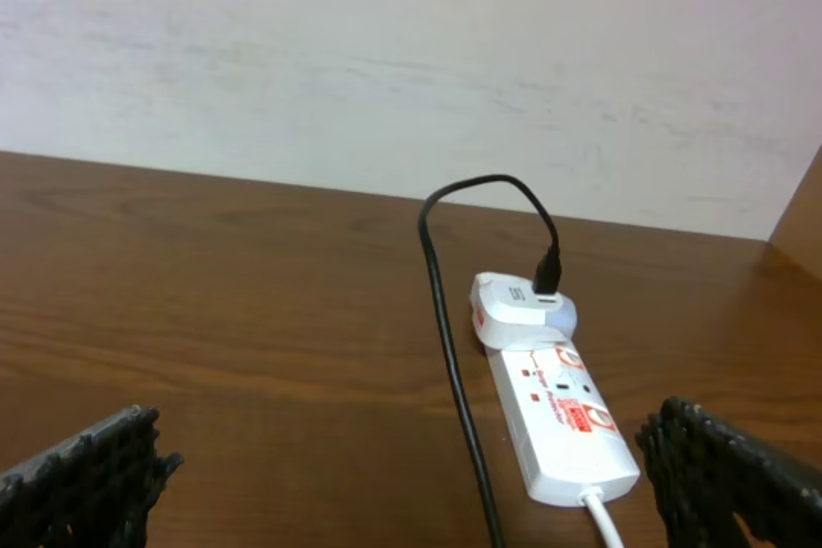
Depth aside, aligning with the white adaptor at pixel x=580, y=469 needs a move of 10.3 cm right and 14.0 cm down.
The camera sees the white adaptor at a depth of 27.0 cm.
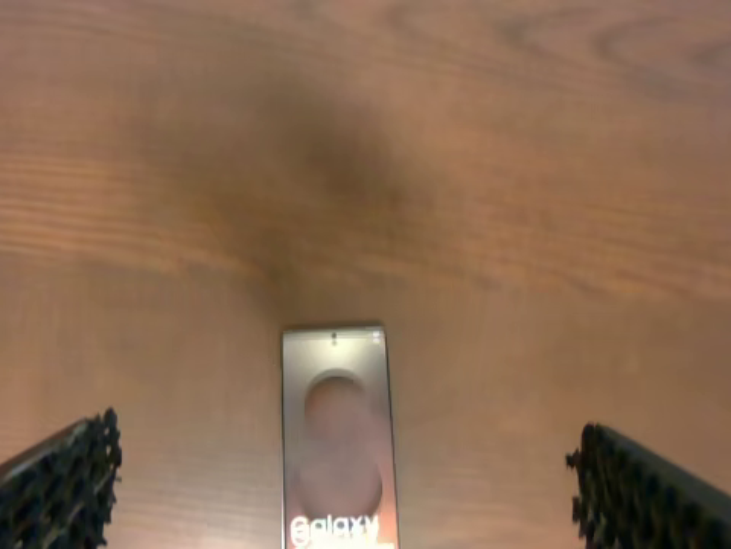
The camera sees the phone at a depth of 34.7 cm.
